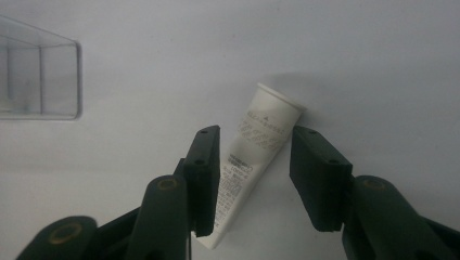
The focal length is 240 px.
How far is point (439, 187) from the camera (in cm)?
10.4
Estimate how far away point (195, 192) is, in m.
0.073
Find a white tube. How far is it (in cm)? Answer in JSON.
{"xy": [273, 113], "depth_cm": 10.4}
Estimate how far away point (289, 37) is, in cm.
12.4
